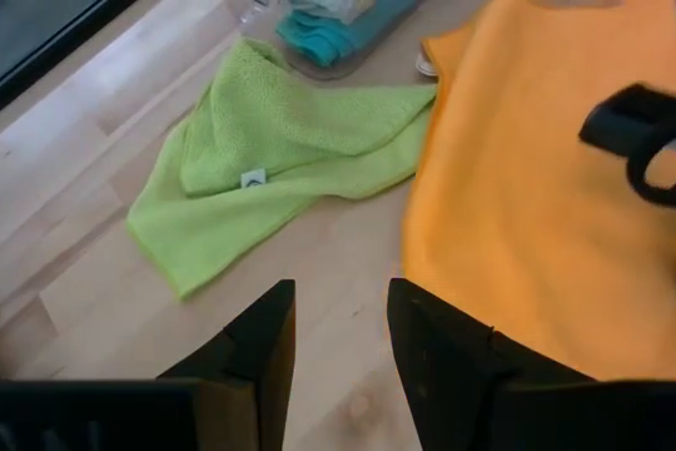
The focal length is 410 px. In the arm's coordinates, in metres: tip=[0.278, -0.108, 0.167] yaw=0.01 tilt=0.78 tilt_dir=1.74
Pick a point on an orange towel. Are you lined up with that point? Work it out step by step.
Orange towel: pixel (521, 214)
Going straight down, the gripper lands at: (358, 366)
Gap right in the image ≈ 0.118 m
Gap up in the image ≈ 0.096 m
Image right, in the arm's axes = (cos(yaw), sin(yaw)) = (cos(0.01), sin(0.01)) = (1.000, 0.010)
Image up, in the arm's axes = (-sin(yaw), cos(yaw)) = (-0.010, 1.000)
Move = gap right · image right + gap up · image up = 0.118 · (1.000, 0.010) + 0.096 · (-0.010, 1.000) = (0.117, 0.097) m
New position = tip + move = (0.278, -0.108) + (0.117, 0.097) = (0.395, -0.011) m
Distance to move = √(0.117² + 0.097²) = 0.152 m
Lined up (within 0.02 m)? 0.152 ≥ 0.02, so no
